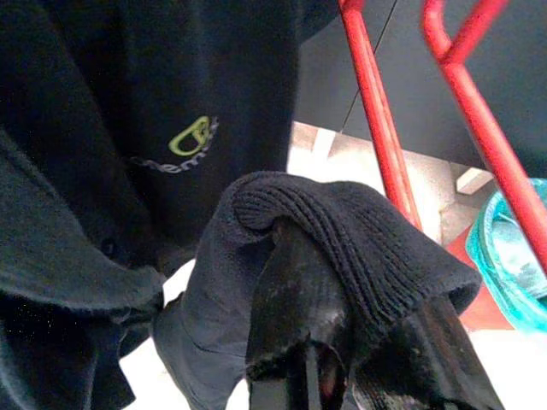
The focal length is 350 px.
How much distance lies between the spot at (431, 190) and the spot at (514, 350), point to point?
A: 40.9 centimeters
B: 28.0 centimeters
A
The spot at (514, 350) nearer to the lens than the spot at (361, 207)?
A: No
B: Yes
A
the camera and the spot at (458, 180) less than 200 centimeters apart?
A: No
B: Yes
B
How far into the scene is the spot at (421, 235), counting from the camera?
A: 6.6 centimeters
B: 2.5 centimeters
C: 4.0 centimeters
A
